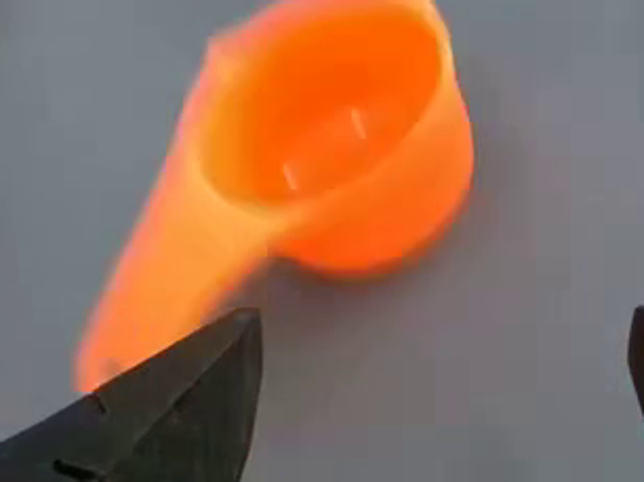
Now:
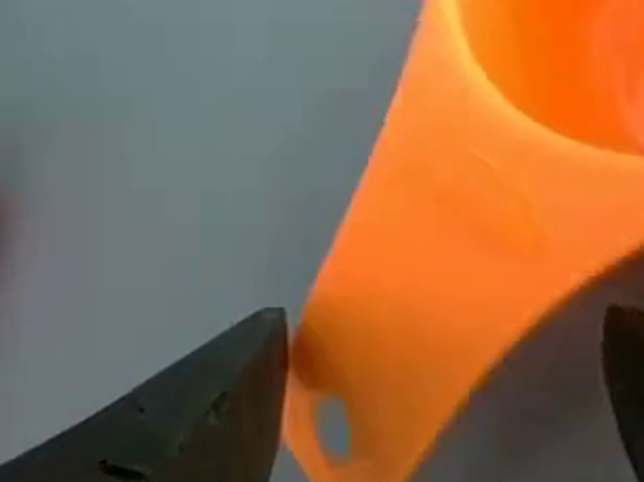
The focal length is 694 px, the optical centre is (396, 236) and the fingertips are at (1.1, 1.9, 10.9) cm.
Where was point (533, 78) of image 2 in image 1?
[244, 187]
